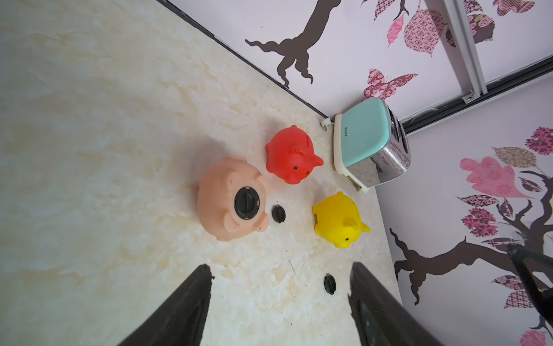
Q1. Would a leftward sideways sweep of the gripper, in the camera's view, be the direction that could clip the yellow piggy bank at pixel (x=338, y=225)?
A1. no

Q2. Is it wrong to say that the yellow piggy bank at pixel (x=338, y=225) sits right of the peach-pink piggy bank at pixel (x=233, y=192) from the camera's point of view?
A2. no

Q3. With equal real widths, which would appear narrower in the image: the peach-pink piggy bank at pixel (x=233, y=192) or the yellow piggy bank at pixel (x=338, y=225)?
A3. the yellow piggy bank

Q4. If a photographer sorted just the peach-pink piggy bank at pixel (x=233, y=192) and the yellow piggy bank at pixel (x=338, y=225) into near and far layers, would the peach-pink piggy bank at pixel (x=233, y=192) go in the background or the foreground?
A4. the foreground

